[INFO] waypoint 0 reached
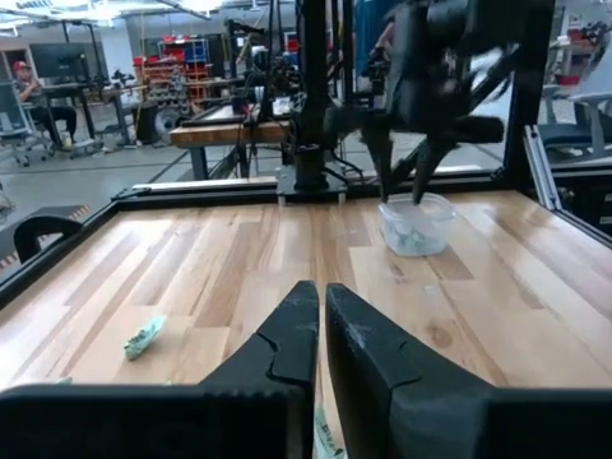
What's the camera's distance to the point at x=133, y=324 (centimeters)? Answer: 41.8 cm
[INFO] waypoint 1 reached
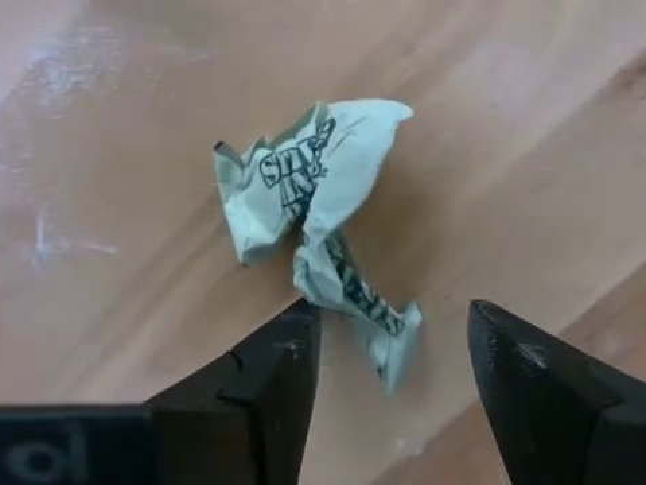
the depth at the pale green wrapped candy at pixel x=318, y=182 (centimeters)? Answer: 9.0 cm
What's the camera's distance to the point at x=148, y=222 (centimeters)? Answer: 10.9 cm
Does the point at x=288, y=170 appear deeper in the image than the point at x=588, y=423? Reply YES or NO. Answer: YES
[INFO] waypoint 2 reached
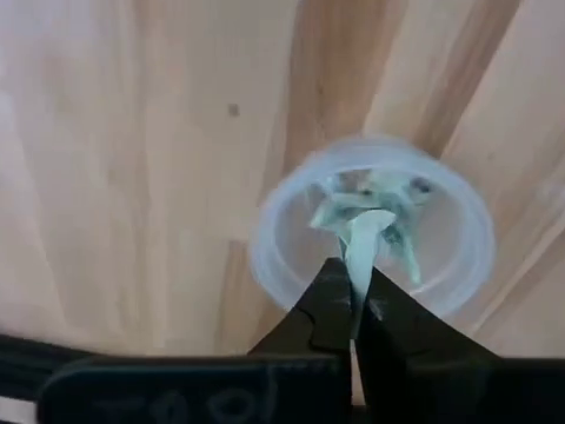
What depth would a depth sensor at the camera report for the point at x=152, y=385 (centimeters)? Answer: 3.7 cm
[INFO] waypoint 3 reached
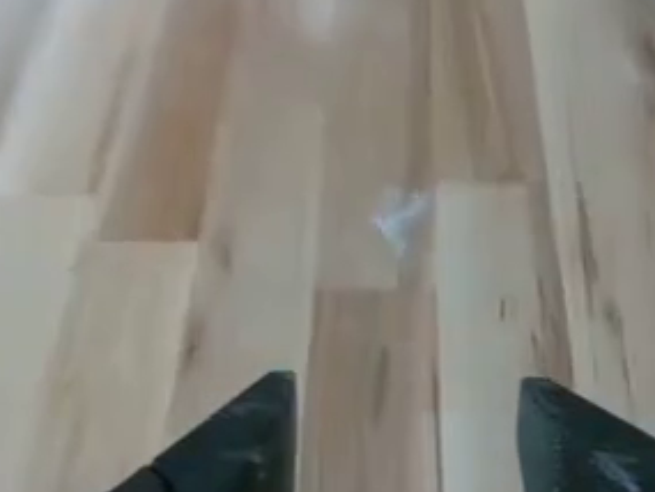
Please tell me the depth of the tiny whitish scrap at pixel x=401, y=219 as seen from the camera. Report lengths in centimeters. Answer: 28.1 cm
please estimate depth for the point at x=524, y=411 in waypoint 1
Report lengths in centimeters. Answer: 7.5 cm
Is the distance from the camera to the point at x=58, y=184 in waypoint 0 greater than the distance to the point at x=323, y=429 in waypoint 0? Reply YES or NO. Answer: YES
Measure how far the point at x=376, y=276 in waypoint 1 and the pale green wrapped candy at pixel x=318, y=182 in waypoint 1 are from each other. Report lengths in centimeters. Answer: 3.3 cm
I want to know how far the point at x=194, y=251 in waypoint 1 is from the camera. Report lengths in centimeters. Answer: 11.1 cm
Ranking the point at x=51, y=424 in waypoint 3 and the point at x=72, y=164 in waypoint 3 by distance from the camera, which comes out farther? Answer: The point at x=72, y=164 in waypoint 3
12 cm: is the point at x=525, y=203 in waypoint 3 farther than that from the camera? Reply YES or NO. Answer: YES
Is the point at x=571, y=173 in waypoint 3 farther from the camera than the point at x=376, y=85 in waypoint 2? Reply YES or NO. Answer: YES
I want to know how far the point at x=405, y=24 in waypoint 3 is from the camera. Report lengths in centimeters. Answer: 34.4 cm
